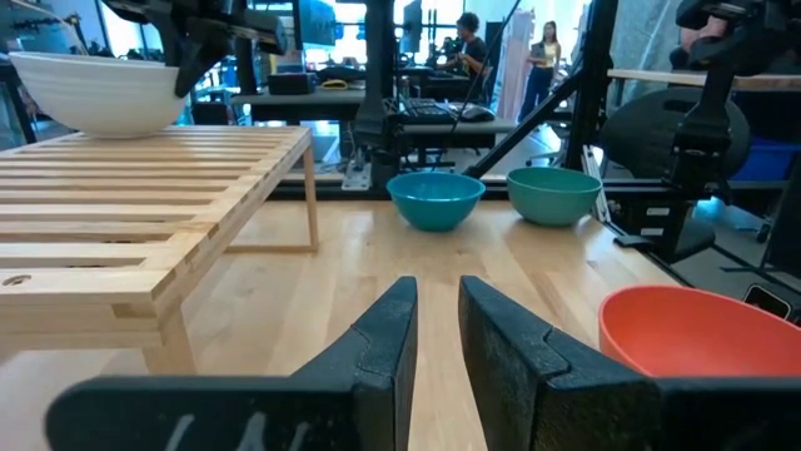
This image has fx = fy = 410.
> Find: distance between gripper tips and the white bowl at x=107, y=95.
381 millimeters
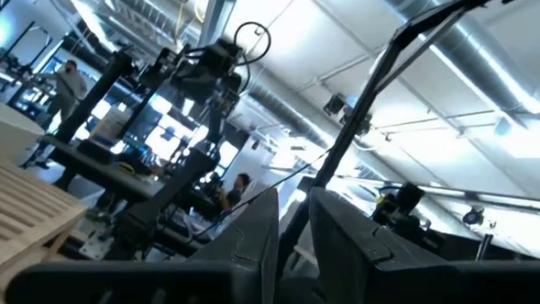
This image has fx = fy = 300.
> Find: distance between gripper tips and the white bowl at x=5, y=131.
424 millimeters
